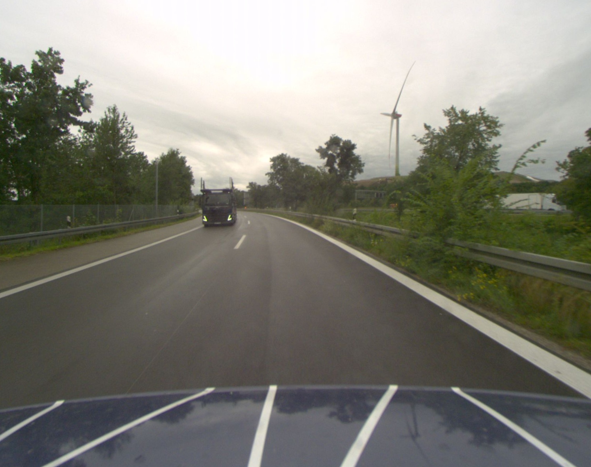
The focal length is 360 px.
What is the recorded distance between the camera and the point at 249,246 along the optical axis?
14.5 m

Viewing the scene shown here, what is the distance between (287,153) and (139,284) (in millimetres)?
71204

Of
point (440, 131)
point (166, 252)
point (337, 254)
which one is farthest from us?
point (440, 131)

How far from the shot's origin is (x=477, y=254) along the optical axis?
628 cm

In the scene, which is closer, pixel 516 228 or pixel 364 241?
pixel 516 228

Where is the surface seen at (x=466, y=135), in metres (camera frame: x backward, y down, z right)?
(-26.38, -7.17, 12.42)

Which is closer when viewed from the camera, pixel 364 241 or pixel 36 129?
pixel 364 241

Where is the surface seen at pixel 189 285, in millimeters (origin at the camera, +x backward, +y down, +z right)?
(-7605, 1100, -2303)

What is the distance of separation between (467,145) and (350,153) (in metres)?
20.2

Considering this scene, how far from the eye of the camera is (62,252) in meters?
14.4

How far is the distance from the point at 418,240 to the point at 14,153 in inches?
852

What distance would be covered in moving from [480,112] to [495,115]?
1324 millimetres

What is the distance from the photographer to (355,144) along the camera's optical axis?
4401cm

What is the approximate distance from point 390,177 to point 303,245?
181 feet

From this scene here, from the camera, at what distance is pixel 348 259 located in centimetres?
1017

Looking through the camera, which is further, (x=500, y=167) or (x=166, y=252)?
(x=500, y=167)

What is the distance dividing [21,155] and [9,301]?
54.3 feet

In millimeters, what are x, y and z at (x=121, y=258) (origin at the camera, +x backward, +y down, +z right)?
(-11935, 858, -5991)

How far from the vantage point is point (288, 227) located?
23.5 meters

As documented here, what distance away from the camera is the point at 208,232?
74.6 ft

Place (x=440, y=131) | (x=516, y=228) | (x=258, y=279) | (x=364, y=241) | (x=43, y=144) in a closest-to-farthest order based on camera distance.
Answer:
(x=516, y=228)
(x=258, y=279)
(x=364, y=241)
(x=43, y=144)
(x=440, y=131)

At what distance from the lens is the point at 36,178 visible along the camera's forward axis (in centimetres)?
2029

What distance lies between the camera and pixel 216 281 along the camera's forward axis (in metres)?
7.96
